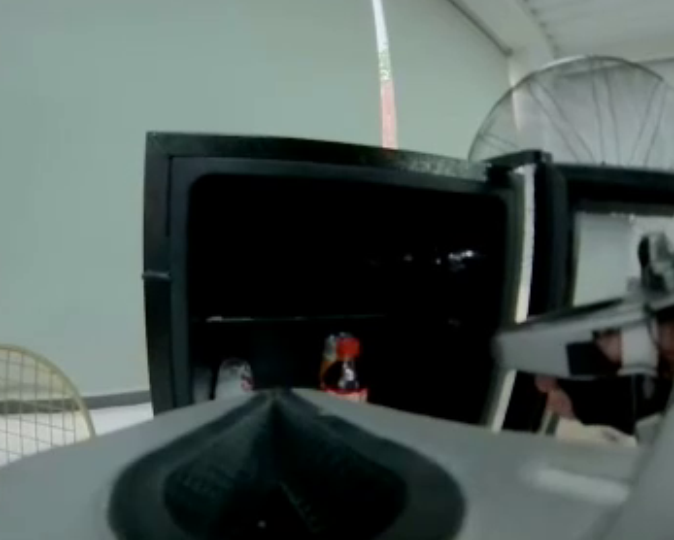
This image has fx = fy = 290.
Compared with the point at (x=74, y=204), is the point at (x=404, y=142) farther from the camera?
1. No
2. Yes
2
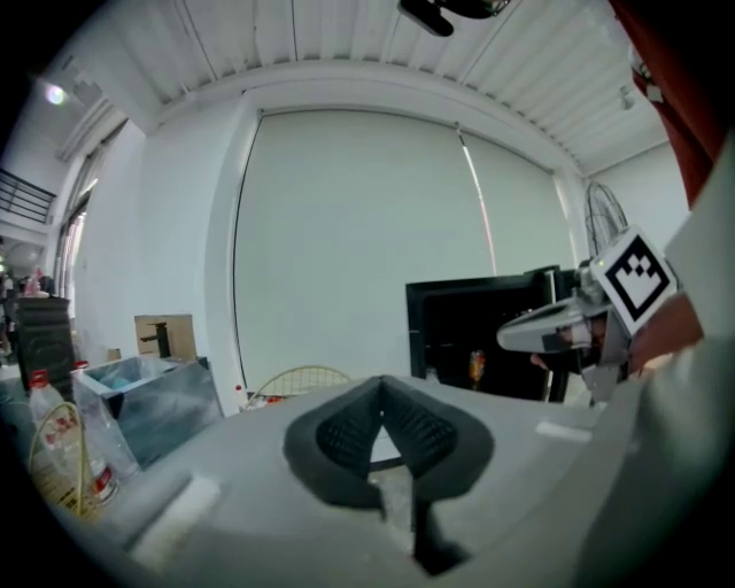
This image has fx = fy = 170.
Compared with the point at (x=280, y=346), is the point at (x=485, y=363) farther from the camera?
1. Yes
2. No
2
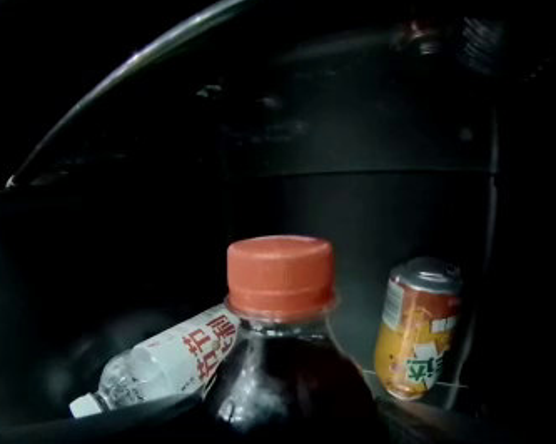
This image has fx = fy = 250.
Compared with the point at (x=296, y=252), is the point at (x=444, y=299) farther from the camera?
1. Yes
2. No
1
